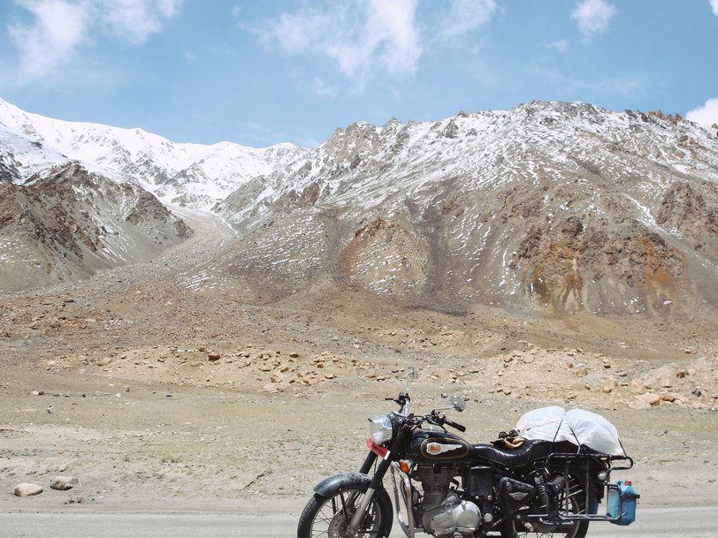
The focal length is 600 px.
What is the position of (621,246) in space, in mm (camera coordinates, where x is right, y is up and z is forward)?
(25176, 2206, 56123)

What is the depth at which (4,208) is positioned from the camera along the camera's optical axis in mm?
76725

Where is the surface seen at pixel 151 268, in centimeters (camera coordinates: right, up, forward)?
(-2492, 4, 7550)

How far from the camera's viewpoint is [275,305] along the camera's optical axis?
5407cm

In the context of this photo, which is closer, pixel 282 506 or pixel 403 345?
pixel 282 506

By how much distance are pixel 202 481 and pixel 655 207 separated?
6511 cm

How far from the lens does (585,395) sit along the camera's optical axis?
78.6 ft

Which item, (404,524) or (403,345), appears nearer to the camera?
(404,524)

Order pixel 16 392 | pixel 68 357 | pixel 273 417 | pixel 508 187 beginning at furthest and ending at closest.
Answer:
pixel 508 187, pixel 68 357, pixel 16 392, pixel 273 417

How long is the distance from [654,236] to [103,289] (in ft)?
169

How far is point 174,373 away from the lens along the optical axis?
28.5 m

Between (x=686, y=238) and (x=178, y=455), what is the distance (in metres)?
58.3

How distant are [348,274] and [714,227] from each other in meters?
37.5

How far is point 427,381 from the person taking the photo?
28184 mm

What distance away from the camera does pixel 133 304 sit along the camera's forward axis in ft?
150

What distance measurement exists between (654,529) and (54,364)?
92.8ft

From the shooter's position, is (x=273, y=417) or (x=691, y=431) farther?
(x=273, y=417)

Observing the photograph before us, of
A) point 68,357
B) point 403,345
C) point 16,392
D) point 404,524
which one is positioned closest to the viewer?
point 404,524

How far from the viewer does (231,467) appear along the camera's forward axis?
11.9 m

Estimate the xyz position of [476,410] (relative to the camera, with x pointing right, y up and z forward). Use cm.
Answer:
(441, -532, 2222)

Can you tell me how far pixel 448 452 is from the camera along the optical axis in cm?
585

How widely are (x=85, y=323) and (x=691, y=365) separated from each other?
33492 mm

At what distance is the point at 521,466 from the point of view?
20.2ft
